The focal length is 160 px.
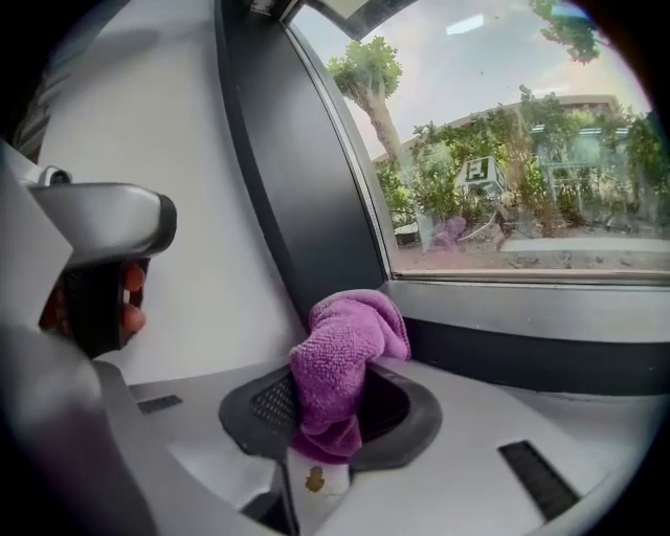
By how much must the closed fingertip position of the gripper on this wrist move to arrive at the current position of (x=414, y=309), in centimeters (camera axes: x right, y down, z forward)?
(7.7, -2.0, 2.3)

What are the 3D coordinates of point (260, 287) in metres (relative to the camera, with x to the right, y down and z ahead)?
(-0.073, 0.015, 0.147)

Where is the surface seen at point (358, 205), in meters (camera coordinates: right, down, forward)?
(0.027, -0.076, 0.172)

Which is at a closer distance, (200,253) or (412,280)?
(200,253)

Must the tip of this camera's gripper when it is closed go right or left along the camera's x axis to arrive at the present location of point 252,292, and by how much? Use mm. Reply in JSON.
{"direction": "left", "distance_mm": 72}

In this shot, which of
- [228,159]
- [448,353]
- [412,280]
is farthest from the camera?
[412,280]

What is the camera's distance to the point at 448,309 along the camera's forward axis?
111 millimetres

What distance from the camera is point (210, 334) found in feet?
0.380

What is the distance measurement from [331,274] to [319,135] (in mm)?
150

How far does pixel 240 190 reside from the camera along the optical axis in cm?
13.2

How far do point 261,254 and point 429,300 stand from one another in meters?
0.166

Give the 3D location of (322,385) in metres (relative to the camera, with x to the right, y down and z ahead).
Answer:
(-0.006, 0.054, 0.067)

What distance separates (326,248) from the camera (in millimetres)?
144

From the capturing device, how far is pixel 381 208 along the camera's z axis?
0.626 feet

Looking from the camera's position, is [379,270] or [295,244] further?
[379,270]

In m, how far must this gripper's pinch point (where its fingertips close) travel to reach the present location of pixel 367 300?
0.045

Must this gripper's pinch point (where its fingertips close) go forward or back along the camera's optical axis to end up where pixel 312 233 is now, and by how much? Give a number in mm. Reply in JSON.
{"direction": "forward", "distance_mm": 28}

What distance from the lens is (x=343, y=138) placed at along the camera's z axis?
159 mm

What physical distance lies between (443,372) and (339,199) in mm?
189

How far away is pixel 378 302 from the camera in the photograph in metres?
0.109

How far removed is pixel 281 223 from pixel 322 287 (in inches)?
2.56

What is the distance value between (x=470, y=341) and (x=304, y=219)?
159 millimetres

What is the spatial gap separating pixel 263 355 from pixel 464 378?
18.7 cm

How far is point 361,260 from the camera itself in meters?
0.174

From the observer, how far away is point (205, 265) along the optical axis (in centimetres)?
11.6

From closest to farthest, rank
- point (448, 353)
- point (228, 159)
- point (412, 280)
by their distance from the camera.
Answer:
point (448, 353), point (228, 159), point (412, 280)

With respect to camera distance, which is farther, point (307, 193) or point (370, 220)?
point (370, 220)
